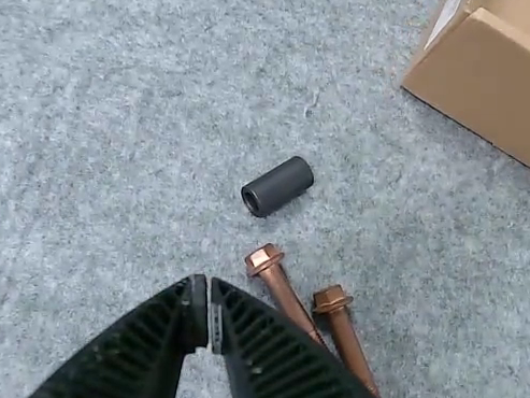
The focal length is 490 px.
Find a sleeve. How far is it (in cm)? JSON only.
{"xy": [276, 185], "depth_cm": 23.3}
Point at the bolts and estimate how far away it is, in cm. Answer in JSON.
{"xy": [284, 290], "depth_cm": 21.6}
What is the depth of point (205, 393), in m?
0.216
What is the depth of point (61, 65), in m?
0.260
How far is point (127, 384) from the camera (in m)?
0.091
